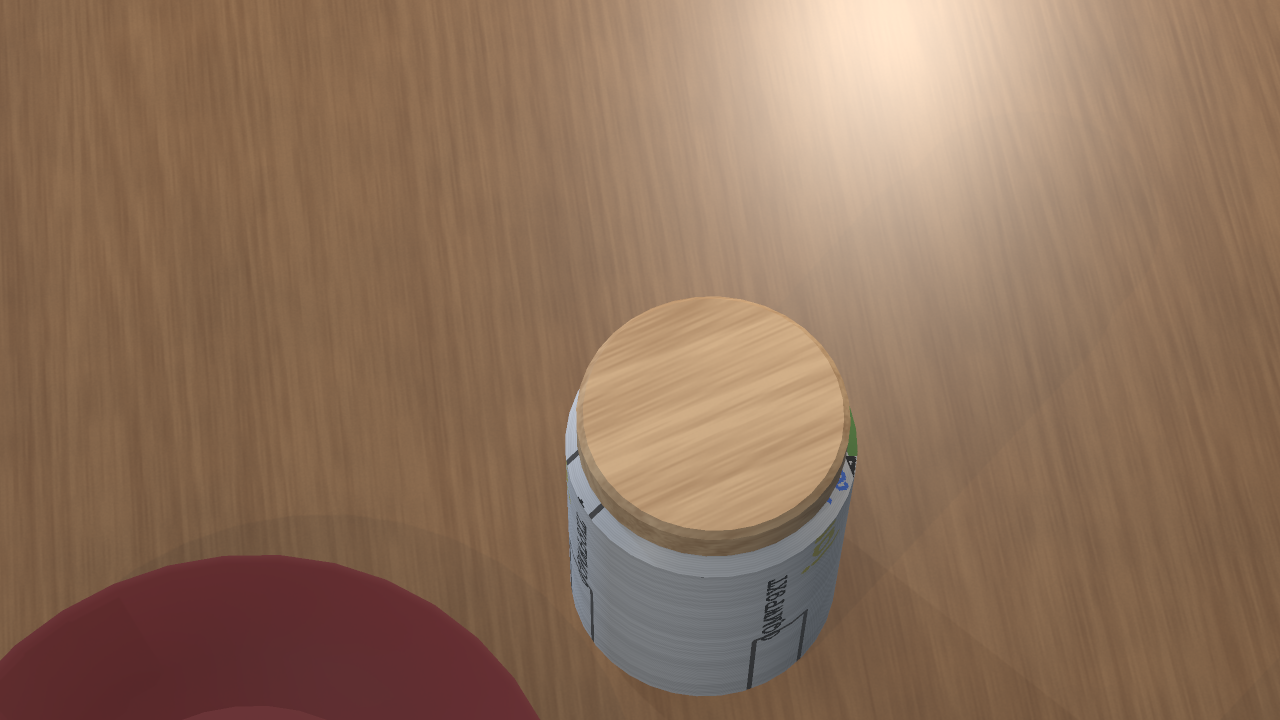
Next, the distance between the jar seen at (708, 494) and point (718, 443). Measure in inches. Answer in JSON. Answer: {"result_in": 0.6}
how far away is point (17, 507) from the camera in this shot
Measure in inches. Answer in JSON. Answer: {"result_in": 34.7}
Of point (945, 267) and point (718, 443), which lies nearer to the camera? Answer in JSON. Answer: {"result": "point (718, 443)"}
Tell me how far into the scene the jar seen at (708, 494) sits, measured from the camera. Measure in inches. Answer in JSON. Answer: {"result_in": 29.7}
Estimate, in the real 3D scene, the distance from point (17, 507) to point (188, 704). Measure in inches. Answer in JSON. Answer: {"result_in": 3.8}
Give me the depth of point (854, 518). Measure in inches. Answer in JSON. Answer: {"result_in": 34.7}
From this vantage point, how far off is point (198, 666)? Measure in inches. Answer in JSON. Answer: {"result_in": 33.3}
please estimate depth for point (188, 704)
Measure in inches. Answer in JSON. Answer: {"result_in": 33.2}
